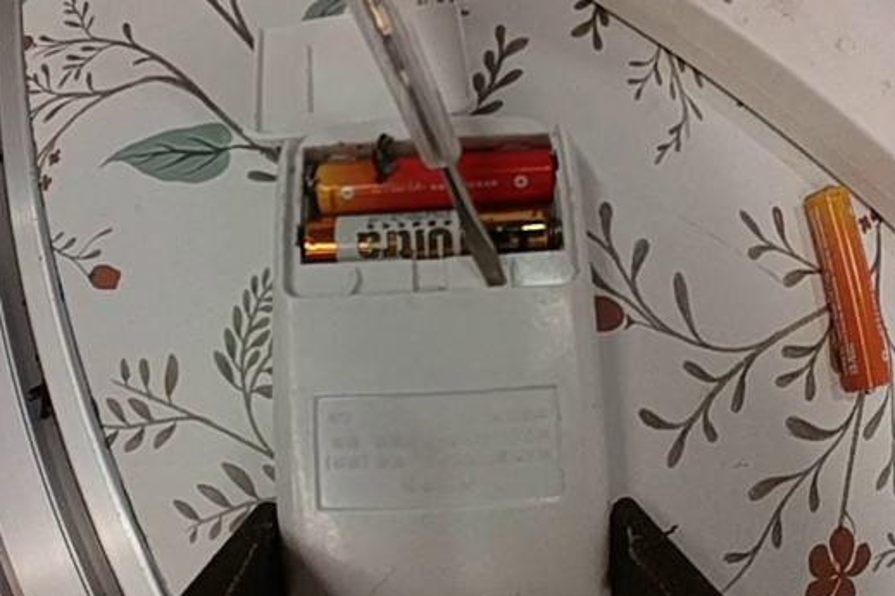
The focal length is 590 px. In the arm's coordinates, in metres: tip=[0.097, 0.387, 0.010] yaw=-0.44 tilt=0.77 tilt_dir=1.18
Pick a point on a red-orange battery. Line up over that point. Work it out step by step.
Red-orange battery: pixel (500, 178)
Spot straight below the gripper: (448, 532)
Offset right in the image ≈ 0.011 m
Offset up in the image ≈ 0.061 m
Image right, in the arm's axes = (cos(yaw), sin(yaw)) = (cos(-0.44), sin(-0.44)) = (0.905, -0.426)
Image up, in the arm's axes = (-sin(yaw), cos(yaw)) = (0.426, 0.905)
Move = offset right × image right + offset up × image up = 0.011 × (0.905, -0.426) + 0.061 × (0.426, 0.905) = (0.036, 0.051) m
Goal = tip + move = (0.097, 0.387) + (0.036, 0.051) = (0.133, 0.438) m
Distance to move = √(0.036² + 0.051²) = 0.062 m
Already lined up (within 0.02 m)? 0.062 ≥ 0.02, so no
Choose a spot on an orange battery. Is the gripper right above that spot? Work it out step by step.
Orange battery: pixel (845, 276)
Spot straight below the gripper: (448, 532)
Offset right in the image ≈ 0.082 m
Offset up in the image ≈ 0.041 m
Image right, in the arm's axes = (cos(yaw), sin(yaw)) = (cos(-0.44), sin(-0.44)) = (0.905, -0.426)
Image up, in the arm's axes = (-sin(yaw), cos(yaw)) = (0.426, 0.905)
Move = offset right × image right + offset up × image up = 0.082 × (0.905, -0.426) + 0.041 × (0.426, 0.905) = (0.092, 0.002) m
Goal = tip + move = (0.097, 0.387) + (0.092, 0.002) = (0.189, 0.389) m
Distance to move = √(0.092² + 0.002²) = 0.092 m
Lined up (within 0.02 m)? 0.092 ≥ 0.02, so no
